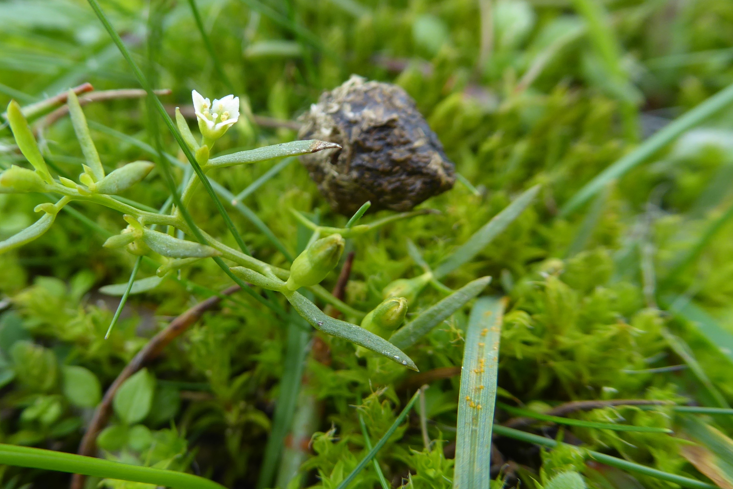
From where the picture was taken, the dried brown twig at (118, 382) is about 0.061m away.
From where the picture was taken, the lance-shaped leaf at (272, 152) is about 0.048m away.
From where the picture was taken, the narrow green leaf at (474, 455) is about 0.049m away.
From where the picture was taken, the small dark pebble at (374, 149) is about 0.056m away.
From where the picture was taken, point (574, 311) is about 0.059m away.
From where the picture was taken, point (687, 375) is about 0.063m away.
